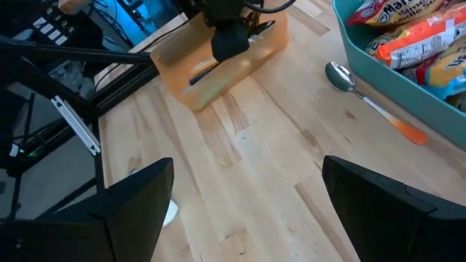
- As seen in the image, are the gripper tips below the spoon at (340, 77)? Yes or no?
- Yes
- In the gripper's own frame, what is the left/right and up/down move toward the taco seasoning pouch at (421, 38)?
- Right: 201 mm, up: 59 mm
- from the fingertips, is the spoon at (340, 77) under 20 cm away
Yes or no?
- No
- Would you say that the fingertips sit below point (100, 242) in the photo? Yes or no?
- No
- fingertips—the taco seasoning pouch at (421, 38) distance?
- 280 mm
